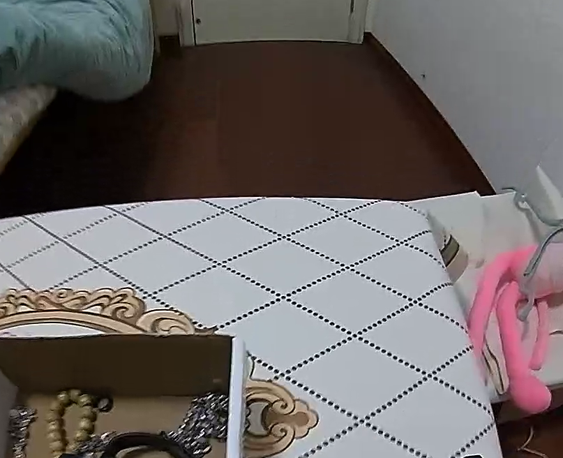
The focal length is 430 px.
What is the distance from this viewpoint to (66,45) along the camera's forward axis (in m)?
0.745

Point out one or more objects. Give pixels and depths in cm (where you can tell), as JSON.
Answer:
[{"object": "open cardboard box", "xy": [234, 440], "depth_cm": 18.0}, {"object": "patterned table", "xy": [342, 294], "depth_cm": 33.7}, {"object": "pink plush toy", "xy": [562, 265], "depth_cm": 62.3}, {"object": "wooden bead bracelet", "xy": [66, 412]}, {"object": "silver chain", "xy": [206, 412]}]

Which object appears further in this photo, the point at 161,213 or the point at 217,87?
the point at 217,87

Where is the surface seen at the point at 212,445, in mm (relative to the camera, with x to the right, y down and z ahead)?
(-43, 133, 241)

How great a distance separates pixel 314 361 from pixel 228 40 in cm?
215.4

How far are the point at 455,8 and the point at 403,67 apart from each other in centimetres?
54.5

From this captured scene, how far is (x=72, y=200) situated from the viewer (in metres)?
1.147

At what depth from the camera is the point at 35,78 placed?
73.2 centimetres

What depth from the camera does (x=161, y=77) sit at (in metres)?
1.780

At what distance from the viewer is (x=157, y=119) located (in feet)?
4.866

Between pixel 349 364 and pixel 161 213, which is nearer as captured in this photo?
pixel 349 364

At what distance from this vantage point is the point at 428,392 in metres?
0.274

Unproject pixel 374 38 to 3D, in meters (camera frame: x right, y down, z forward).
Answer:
(0.469, -1.013, 2.050)

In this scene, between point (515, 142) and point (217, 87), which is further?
point (217, 87)

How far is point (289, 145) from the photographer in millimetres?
1345

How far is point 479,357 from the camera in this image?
1.874 feet

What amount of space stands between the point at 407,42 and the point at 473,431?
5.633 feet

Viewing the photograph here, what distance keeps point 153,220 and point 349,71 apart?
1670 mm
